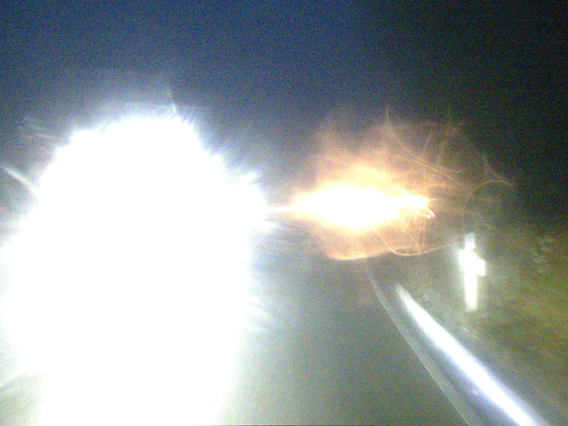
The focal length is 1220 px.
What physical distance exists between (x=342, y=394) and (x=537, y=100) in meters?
14.7

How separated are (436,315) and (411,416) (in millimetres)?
5888

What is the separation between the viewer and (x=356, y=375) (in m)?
10.7

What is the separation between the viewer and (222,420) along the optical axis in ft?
27.2

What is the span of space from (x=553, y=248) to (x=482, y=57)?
39.4ft

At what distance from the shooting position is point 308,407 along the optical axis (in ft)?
29.0

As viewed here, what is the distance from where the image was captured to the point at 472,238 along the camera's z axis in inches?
545

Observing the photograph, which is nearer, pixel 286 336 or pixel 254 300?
pixel 286 336

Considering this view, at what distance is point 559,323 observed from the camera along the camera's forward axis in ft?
41.4

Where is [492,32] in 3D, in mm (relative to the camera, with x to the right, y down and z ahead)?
(4450, -3823, 25926)

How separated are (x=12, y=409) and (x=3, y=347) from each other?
3.51 meters

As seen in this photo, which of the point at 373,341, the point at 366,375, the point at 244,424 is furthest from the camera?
the point at 373,341

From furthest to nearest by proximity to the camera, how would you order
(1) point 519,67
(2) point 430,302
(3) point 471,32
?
(3) point 471,32 → (1) point 519,67 → (2) point 430,302

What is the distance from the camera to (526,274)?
53.6ft

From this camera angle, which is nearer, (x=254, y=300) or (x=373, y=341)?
(x=373, y=341)

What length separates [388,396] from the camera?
31.1ft

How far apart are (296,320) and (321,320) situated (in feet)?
1.21

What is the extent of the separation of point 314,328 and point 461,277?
178 centimetres

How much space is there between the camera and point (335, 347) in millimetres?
12493

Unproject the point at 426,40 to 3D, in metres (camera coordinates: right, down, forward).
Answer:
(4.91, -5.89, 41.75)

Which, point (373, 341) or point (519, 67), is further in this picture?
point (519, 67)

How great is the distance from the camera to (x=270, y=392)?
944 centimetres

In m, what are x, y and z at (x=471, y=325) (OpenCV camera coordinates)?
(2.09, 1.24, 13.56)
